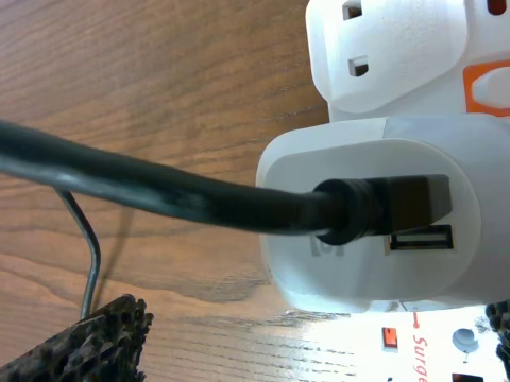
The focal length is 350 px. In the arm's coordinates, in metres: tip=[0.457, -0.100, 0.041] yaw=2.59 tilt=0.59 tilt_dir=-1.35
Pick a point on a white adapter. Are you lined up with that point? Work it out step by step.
White adapter: pixel (417, 271)
Where the gripper would land: (300, 315)
Gap right in the image ≈ 0.031 m
Gap up in the image ≈ 0.018 m
Image right, in the arm's axes = (cos(yaw), sin(yaw)) = (cos(2.59), sin(2.59)) = (-0.852, 0.524)
Image up, in the arm's axes = (-sin(yaw), cos(yaw)) = (-0.524, -0.852)
Move = gap right × image right + gap up × image up = 0.031 × (-0.852, 0.524) + 0.018 × (-0.524, -0.852) = (-0.036, 0.001) m
Goal = tip + move = (0.457, -0.100) + (-0.036, 0.001) = (0.421, -0.099) m
Length of the move = √((-0.036)² + 0.001²) = 0.036 m
Lined up (within 0.02 m)? 0.036 ≥ 0.02, so no
